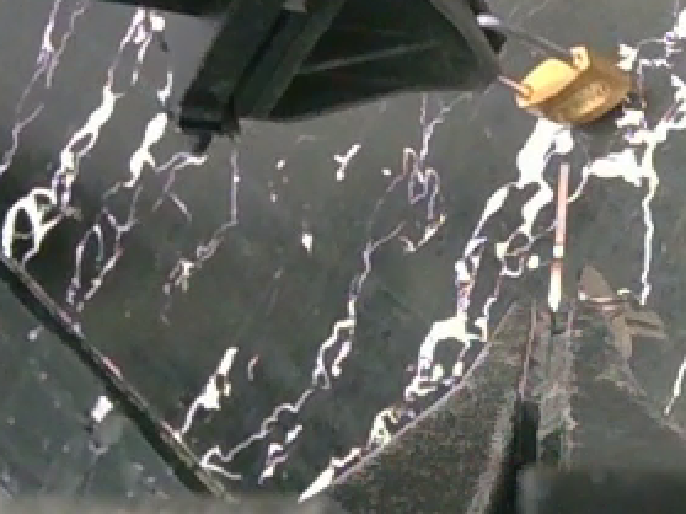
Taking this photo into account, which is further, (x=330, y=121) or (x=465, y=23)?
(x=330, y=121)

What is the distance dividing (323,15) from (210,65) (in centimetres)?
2.7

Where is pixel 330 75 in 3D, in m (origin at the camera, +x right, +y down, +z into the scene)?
(-0.002, -0.047, 0.285)

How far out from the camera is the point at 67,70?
20.46 inches

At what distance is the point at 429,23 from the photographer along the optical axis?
281mm

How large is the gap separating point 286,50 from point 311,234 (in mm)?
175

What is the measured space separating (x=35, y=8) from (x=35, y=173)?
0.08 meters

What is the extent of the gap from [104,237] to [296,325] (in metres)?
0.11

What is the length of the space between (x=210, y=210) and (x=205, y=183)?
1.2 centimetres

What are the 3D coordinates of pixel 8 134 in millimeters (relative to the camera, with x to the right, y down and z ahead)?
(-148, -57, 537)

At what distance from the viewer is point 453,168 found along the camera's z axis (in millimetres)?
393

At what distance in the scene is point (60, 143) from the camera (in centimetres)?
51.6

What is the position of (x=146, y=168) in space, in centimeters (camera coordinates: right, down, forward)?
(-8.0, -3.8, 48.4)

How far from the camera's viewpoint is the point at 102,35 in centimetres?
51.0

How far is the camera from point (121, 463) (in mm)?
474

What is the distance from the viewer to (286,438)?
1.389ft

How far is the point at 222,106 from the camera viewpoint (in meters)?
0.26

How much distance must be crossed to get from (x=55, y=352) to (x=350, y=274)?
157mm

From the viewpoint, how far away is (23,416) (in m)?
0.51
